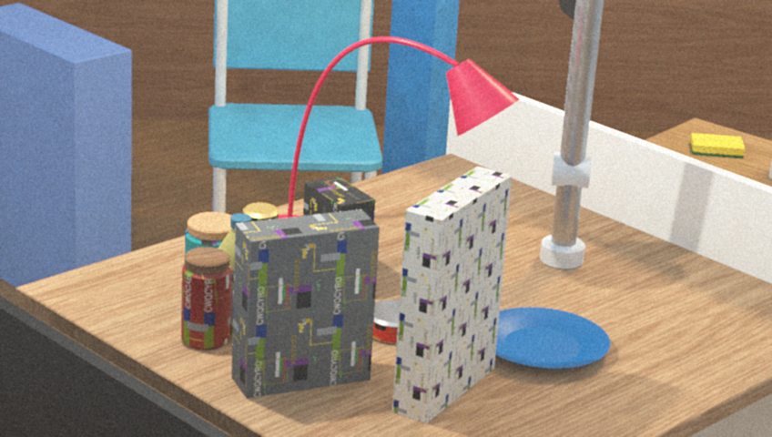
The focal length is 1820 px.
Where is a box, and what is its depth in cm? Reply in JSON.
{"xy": [303, 302], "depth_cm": 241.5}
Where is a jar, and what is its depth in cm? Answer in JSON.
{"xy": [206, 299], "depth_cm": 252.3}
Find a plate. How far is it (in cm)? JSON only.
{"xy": [549, 338], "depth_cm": 264.9}
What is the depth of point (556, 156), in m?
2.836
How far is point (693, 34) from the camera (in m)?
6.148
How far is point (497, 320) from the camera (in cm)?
252.6
